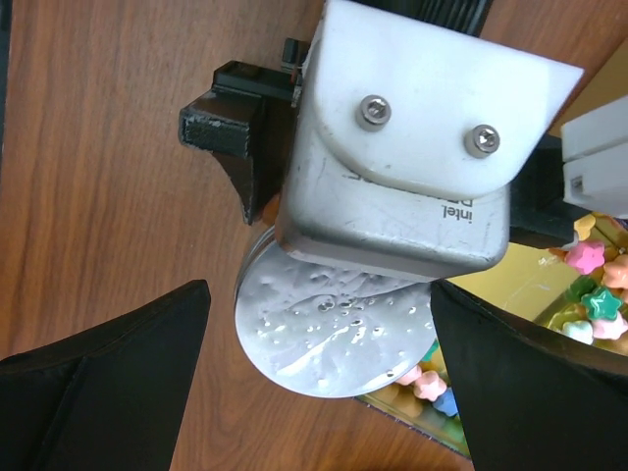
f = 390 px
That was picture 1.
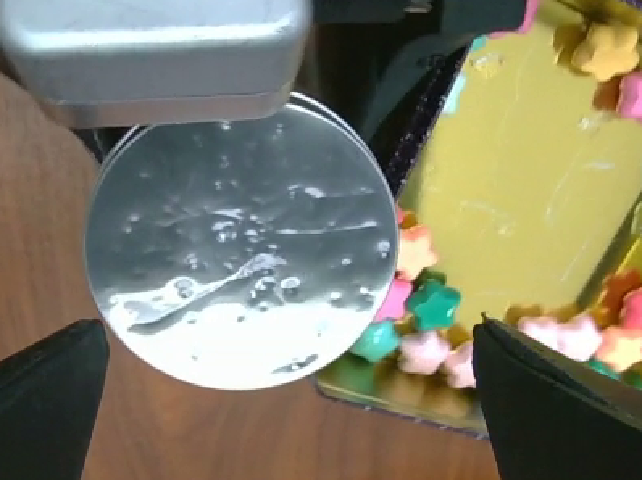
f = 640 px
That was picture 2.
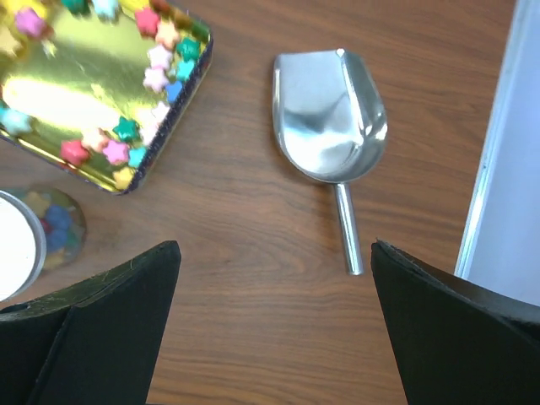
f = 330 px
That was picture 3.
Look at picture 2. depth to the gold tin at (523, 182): 280 millimetres
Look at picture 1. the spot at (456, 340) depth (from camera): 121 millimetres
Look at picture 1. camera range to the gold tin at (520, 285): 266 millimetres
